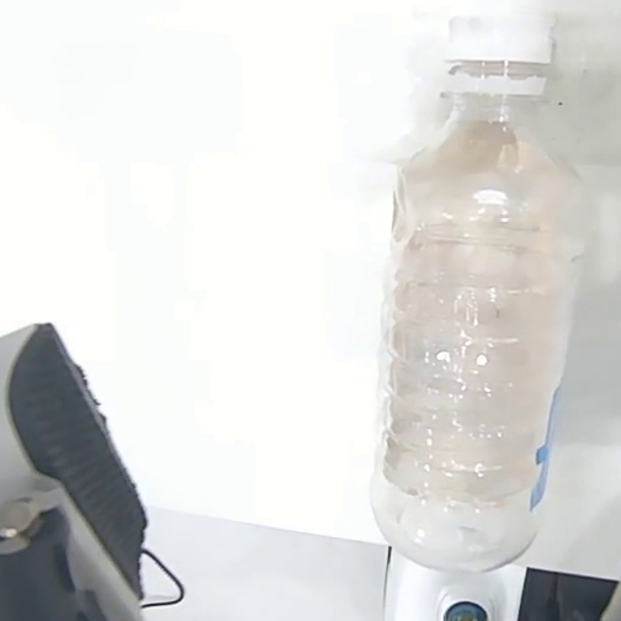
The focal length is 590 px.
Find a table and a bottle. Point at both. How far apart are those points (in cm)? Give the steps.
Table: at (37, 60), depth ~ 21.6 cm
Bottle: at (483, 308), depth ~ 17.7 cm
Gap across the image ~ 18.6 cm
Depth gap = 21.6 - 17.7 = 3.9 cm
Distance = sqrt(gap across the image**2 + depth gap**2) = sqrt(18.6**2 + 3.9**2) = 19.0 cm
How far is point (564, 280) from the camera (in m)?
0.180
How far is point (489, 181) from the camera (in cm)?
17.3
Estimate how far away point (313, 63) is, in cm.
20.4
